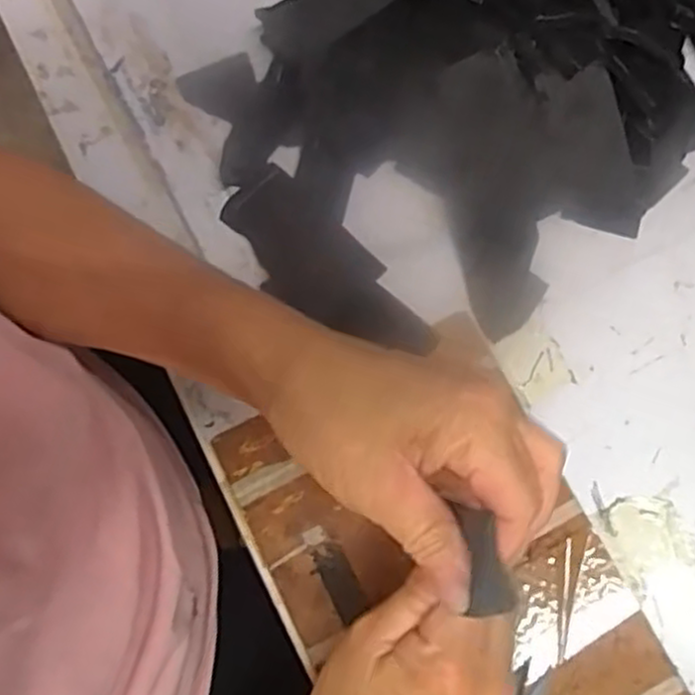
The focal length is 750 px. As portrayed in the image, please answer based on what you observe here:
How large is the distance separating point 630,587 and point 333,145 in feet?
1.111

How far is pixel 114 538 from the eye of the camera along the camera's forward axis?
381 millimetres

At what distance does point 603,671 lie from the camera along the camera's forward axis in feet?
1.336

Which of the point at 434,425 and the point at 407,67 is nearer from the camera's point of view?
the point at 434,425

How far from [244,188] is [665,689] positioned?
40.1 centimetres

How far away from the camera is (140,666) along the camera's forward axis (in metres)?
0.386

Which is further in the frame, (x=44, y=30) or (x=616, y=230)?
(x=44, y=30)

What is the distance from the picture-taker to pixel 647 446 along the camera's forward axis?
453mm

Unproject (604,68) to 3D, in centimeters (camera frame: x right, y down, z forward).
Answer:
(16.7, -18.1, 46.4)

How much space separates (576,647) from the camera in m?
0.409

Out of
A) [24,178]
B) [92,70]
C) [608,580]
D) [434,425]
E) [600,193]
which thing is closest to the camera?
[434,425]

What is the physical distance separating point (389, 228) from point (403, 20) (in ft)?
0.459

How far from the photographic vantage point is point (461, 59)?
48.2cm

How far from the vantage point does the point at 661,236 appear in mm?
493

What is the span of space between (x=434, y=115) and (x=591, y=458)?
247 mm

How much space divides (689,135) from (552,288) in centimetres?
15.7

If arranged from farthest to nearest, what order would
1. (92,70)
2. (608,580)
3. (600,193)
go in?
(92,70), (600,193), (608,580)

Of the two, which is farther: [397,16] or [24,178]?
[397,16]

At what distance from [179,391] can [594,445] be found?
262mm

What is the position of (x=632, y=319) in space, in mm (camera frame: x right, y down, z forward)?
(189, -18, 476)

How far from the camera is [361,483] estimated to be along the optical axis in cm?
24.4

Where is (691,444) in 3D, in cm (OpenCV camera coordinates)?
(21.7, 6.1, 45.1)

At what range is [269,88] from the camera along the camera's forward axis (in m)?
0.527
